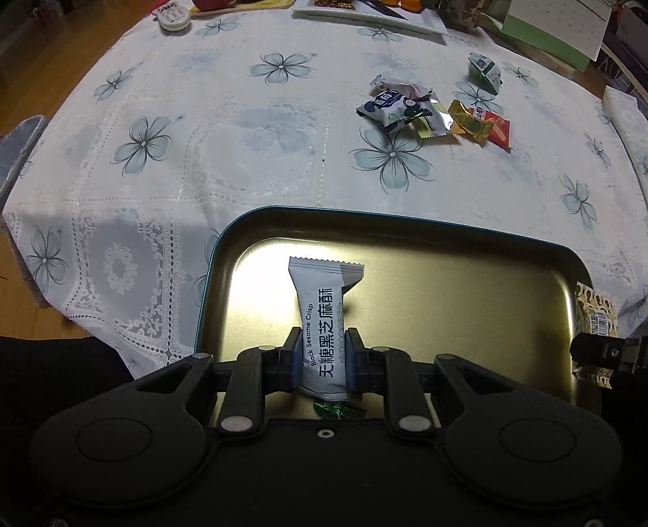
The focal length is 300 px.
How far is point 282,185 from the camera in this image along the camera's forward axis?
241 mm

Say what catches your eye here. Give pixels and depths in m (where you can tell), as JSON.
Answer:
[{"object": "patterned packet", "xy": [593, 316]}, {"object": "green wrapped candy", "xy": [338, 410]}, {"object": "green-and-white packet", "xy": [486, 70], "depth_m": 0.302}, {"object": "white black-sesame-crisp packet", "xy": [324, 320], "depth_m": 0.147}, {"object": "green box", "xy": [538, 36]}, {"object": "gold tin tray", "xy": [465, 292], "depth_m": 0.214}]

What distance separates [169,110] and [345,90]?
196mm

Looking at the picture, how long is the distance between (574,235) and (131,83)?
57.9 cm

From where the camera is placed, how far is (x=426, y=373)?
0.317ft

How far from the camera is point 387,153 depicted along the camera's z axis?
10.26 inches

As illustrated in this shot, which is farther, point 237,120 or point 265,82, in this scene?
point 265,82

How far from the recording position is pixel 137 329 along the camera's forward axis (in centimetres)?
22.7

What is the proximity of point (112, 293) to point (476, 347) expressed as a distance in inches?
12.45

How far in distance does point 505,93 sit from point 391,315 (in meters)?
0.373

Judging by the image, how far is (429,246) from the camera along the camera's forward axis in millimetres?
219

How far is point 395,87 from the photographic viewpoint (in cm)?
27.4

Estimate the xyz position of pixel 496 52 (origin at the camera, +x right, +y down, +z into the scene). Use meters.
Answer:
(0.307, -0.384, 0.380)

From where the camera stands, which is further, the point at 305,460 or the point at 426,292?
the point at 426,292

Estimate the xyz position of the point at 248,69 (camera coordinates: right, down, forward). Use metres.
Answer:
(-0.094, -0.232, 0.297)

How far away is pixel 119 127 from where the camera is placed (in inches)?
10.17

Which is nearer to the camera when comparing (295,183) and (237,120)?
(295,183)

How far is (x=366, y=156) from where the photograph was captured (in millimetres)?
258
